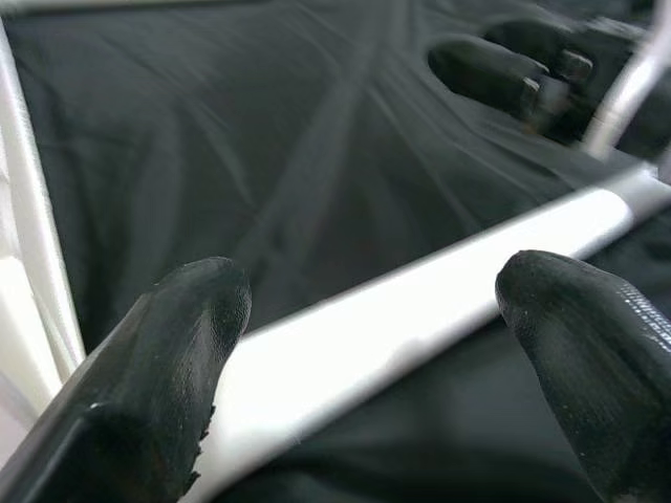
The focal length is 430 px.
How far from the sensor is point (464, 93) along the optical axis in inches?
8.70

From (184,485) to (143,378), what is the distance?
0.081 feet

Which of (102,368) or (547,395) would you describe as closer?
(102,368)

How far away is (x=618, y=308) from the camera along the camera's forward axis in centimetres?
6.8

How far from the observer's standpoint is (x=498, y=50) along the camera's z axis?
0.20 metres

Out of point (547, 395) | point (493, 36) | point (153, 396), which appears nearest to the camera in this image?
point (153, 396)

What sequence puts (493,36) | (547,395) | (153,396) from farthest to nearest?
(493,36) > (547,395) > (153,396)

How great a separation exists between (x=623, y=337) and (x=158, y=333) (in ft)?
0.23

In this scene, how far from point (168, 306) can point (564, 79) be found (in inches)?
7.80

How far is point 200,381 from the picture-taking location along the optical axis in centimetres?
7.2

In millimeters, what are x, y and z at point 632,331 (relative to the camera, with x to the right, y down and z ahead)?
(45, 12, 64)

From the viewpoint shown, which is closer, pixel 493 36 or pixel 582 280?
pixel 582 280

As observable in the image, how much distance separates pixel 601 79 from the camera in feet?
0.62

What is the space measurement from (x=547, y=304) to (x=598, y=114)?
0.15m

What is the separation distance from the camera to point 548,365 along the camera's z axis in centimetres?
8.3

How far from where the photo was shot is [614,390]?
6.5 cm

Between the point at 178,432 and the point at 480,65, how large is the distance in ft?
0.66

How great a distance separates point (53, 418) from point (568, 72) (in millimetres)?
220

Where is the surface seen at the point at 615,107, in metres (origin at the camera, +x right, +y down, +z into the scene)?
(0.123, -0.064, 0.188)

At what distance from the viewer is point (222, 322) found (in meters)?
0.08

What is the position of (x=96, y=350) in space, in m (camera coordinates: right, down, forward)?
(-0.036, 0.015, 0.064)

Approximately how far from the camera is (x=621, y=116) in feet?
0.62
